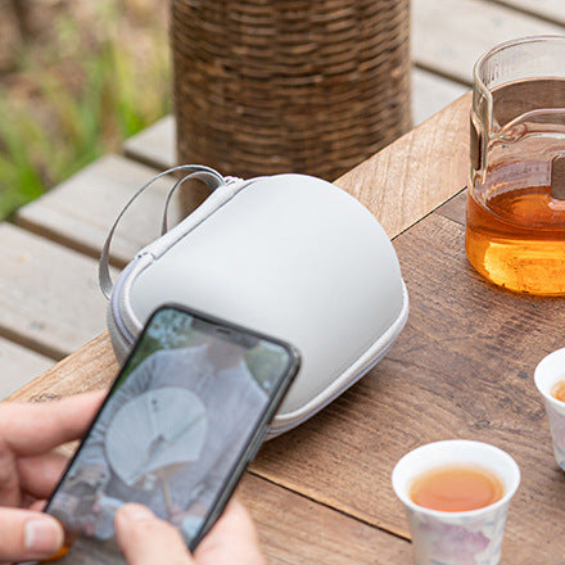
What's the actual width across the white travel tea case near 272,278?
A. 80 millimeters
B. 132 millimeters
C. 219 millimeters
B. 132 millimeters
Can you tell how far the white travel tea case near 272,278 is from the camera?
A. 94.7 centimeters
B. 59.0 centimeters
A. 94.7 centimeters
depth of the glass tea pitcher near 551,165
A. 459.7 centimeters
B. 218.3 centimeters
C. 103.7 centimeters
C. 103.7 centimeters
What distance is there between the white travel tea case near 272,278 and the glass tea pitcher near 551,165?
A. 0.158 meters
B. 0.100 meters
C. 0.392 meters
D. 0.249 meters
A. 0.158 meters
